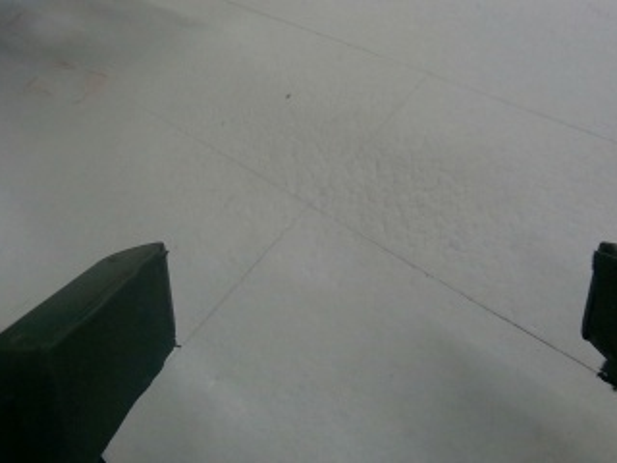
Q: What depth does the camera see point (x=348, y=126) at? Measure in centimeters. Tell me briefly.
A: The image puts point (x=348, y=126) at a depth of 19.3 centimetres.
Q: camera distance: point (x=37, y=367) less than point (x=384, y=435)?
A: yep
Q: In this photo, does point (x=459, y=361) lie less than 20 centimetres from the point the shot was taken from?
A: yep
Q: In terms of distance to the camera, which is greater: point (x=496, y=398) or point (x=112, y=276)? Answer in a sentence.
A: In this photo, of point (x=496, y=398) and point (x=112, y=276), the more distant one is point (x=496, y=398).
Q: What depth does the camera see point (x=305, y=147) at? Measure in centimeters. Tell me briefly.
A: The image puts point (x=305, y=147) at a depth of 19.0 centimetres.
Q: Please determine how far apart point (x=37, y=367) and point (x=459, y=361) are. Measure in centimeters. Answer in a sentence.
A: A string stretched from point (x=37, y=367) to point (x=459, y=361) would measure 11.6 centimetres.
